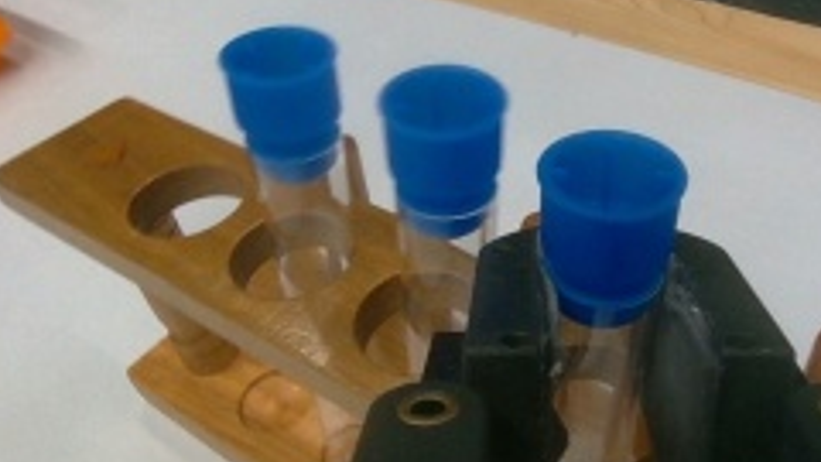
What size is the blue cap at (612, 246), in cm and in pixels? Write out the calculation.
True size: about 1.9 cm
Edge pixels: (612, 131), (612, 323)
Size in pixels = 323 - 131 = 192 px
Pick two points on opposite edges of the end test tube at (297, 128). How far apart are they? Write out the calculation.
True size: about 4.1 cm
Edge pixels: (270, 30), (337, 274)
Size in pixels = sqrt((337 - 270)^2 + (274 - 30)^2) = 253 px
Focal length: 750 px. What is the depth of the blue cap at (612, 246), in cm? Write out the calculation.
Depth = focal length * true size / size in pixels = 750 * 1.9 / 192 = 7.4 cm
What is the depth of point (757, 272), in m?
0.238
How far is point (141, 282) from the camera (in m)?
0.138
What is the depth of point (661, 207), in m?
0.065
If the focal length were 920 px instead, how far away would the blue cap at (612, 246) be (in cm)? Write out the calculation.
Depth = focal length * true size / size in pixels = 920 * 1.9 / 192 = 9.1 cm
